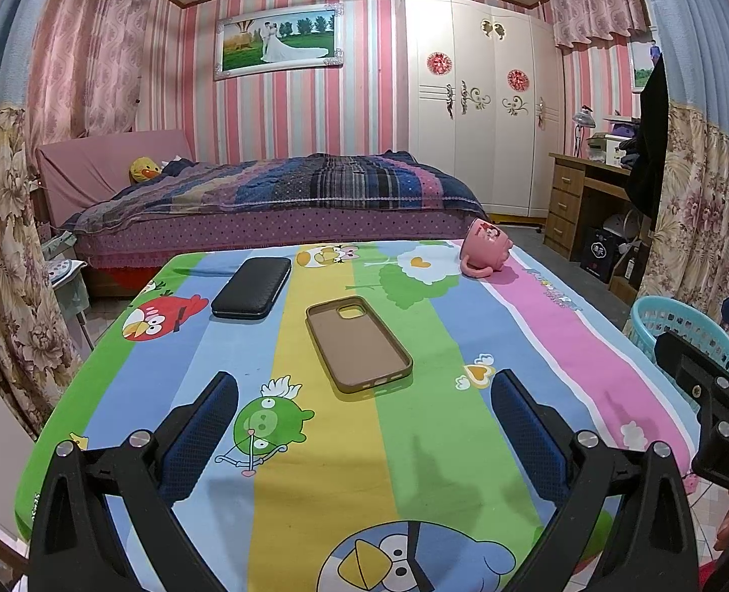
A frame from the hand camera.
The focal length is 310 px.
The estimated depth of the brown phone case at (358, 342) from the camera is 32.7 centimetres.
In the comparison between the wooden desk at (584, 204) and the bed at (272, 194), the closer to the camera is the bed.
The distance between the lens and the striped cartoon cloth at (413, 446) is 21.8 centimetres.
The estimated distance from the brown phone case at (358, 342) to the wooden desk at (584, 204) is 213.6 centimetres.
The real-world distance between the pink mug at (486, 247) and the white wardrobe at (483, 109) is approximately 243.1 centimetres.
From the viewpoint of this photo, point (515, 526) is 14.6 centimetres away.
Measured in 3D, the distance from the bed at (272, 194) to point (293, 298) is 90.1 centimetres.
